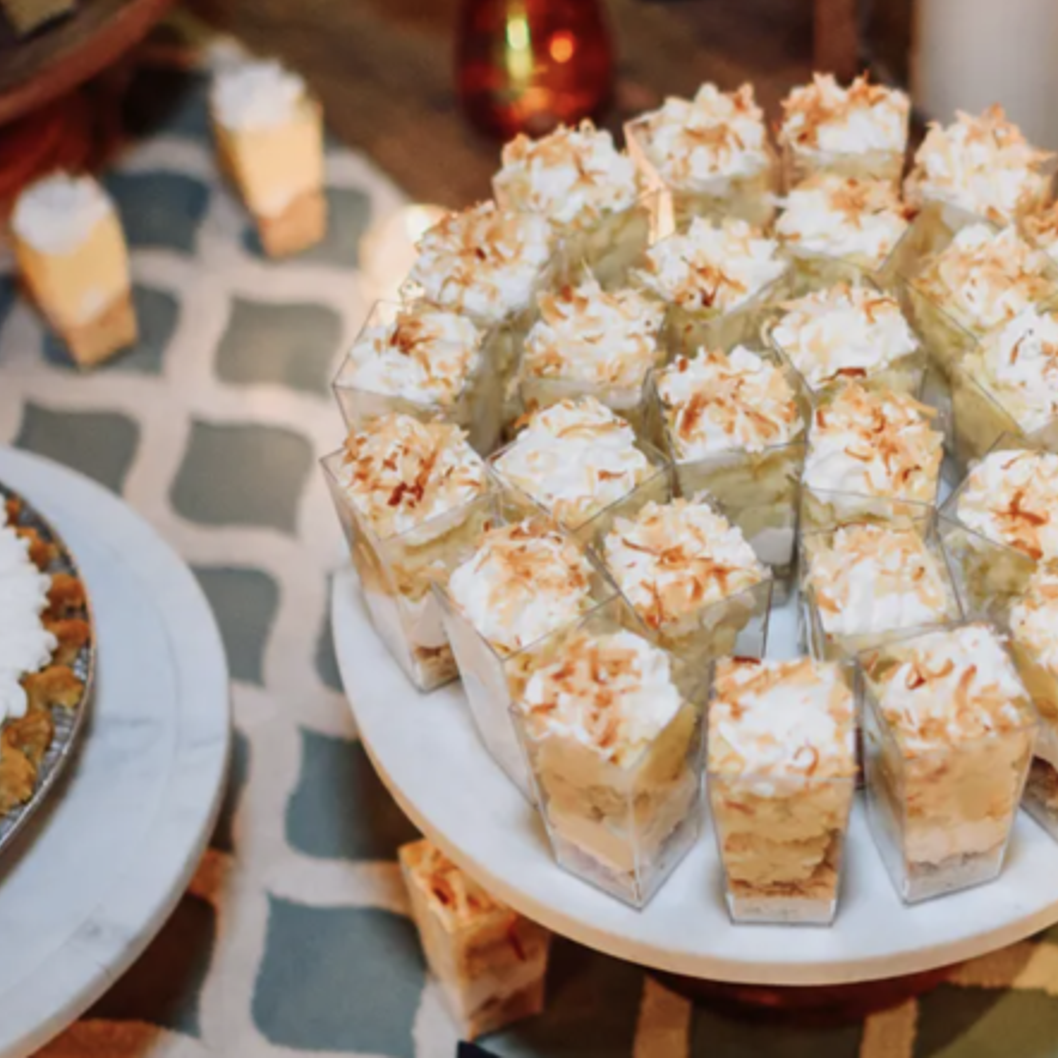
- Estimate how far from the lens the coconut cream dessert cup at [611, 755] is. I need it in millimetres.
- 920 millimetres or so.
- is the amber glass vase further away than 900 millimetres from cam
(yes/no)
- yes
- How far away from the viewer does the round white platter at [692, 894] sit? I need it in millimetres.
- Its depth is about 969 millimetres.
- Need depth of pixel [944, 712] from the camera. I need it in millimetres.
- Estimated at 919 millimetres.
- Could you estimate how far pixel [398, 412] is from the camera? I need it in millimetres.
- Pixel [398, 412] sits about 1040 millimetres away.
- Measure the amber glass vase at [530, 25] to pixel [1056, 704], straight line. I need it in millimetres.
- Straight line: 506 millimetres.
